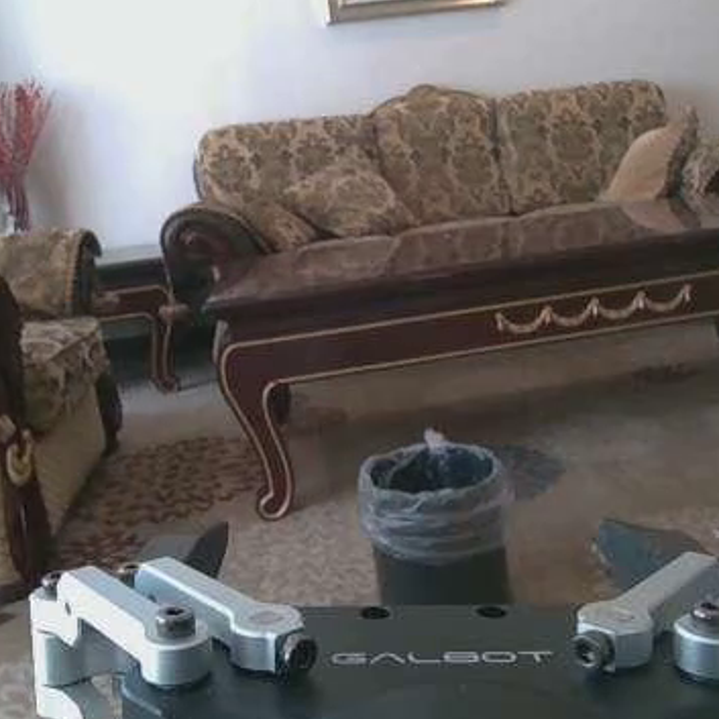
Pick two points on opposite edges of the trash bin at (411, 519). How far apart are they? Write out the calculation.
Physical size ≈ 21.7 cm
Edge pixels: (361, 519), (504, 519)
Size in pixels = 504 - 361 = 143 px
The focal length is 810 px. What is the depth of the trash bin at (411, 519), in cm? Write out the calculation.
Distance = focal length · physical size / size in pixels = 810 · 21.7 / 143 = 122.9 cm
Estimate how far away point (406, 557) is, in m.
1.22
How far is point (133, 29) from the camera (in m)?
3.45
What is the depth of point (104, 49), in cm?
345.9
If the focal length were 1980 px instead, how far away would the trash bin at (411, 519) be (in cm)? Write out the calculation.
Distance = focal length · physical size / size in pixels = 1980 · 21.7 / 143 = 300.5 cm
